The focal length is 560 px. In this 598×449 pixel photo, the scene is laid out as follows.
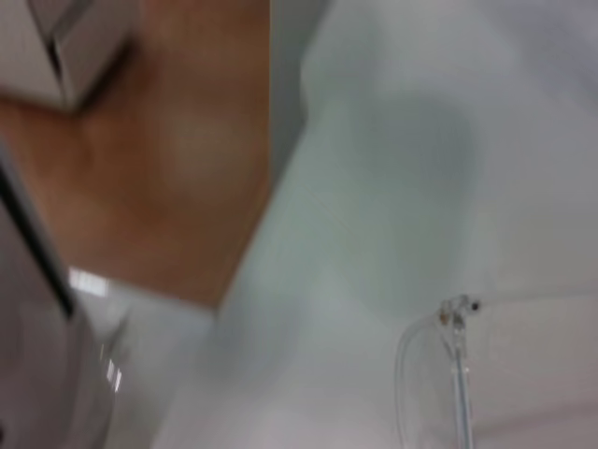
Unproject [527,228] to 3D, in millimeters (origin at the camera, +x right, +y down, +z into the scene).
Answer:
(153, 2, 393)

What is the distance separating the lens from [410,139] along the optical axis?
16.72 inches

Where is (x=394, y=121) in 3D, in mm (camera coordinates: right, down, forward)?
(68, -80, 433)

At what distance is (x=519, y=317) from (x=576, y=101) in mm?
216

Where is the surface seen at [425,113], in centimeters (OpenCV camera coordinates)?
(9.3, -8.8, 44.1)

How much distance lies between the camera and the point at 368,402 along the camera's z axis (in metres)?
0.31

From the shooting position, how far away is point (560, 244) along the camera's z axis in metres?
0.39

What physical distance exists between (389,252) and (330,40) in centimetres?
20.2

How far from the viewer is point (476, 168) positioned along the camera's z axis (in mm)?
417

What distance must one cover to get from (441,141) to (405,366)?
0.18m

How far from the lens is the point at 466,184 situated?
1.338 ft

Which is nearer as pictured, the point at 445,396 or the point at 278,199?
the point at 445,396

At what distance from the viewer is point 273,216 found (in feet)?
1.22

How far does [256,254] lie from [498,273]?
0.517 feet

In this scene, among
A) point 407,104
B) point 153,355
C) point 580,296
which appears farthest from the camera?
point 407,104

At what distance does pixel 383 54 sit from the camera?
1.544 feet

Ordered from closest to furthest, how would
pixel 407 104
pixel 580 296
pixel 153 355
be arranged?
pixel 153 355 → pixel 580 296 → pixel 407 104

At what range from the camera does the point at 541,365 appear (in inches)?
13.29

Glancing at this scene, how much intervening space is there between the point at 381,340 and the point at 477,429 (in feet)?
0.23

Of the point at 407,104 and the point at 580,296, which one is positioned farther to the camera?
the point at 407,104

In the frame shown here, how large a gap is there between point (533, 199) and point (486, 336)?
120mm

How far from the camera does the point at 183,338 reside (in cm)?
31.9

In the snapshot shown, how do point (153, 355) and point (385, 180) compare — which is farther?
point (385, 180)
